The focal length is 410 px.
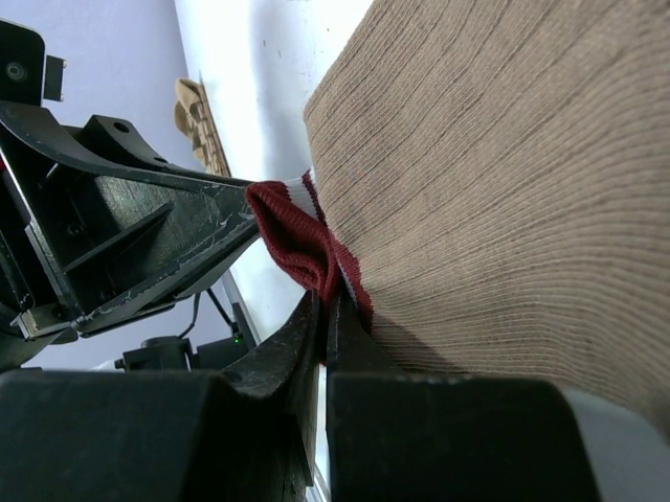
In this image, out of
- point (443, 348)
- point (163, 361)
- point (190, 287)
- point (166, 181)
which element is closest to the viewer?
point (443, 348)

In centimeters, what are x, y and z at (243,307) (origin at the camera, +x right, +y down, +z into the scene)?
(-13.7, 8.1, 56.4)

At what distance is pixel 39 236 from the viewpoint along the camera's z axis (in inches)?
6.24

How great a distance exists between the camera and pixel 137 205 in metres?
0.159

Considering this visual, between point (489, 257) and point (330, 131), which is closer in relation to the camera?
point (489, 257)

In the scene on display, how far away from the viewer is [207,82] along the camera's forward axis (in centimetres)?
41.6

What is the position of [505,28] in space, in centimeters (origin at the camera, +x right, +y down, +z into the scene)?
(2.5, -3.3, 6.2)

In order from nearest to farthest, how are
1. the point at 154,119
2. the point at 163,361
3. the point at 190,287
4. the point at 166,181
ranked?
the point at 166,181
the point at 190,287
the point at 163,361
the point at 154,119

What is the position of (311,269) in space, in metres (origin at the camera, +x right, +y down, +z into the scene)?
(-0.011, 0.007, 0.141)

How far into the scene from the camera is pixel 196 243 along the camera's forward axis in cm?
15.1

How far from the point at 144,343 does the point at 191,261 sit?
38.8 centimetres

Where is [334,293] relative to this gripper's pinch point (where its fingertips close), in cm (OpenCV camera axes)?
(0.2, -0.4, -1.5)

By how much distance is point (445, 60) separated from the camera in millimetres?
75

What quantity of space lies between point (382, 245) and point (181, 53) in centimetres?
67.5

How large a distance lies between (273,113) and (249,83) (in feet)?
0.169

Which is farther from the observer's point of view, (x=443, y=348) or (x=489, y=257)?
(x=443, y=348)

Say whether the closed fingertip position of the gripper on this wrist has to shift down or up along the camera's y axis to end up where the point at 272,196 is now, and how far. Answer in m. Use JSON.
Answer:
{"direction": "up", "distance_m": 0.037}

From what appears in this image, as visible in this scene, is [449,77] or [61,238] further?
[61,238]

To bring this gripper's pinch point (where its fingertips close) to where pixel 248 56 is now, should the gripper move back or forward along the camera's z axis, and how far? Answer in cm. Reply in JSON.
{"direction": "forward", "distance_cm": 8.4}

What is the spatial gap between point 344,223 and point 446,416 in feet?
0.302

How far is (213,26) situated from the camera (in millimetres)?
319

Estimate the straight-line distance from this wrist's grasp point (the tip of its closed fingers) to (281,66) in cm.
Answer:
10.6

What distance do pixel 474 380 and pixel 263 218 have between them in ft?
0.393

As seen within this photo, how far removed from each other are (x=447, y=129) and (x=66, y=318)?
6.31 inches

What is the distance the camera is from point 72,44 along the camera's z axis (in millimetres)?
597

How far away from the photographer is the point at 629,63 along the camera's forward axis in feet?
0.157

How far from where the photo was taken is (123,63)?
626 millimetres
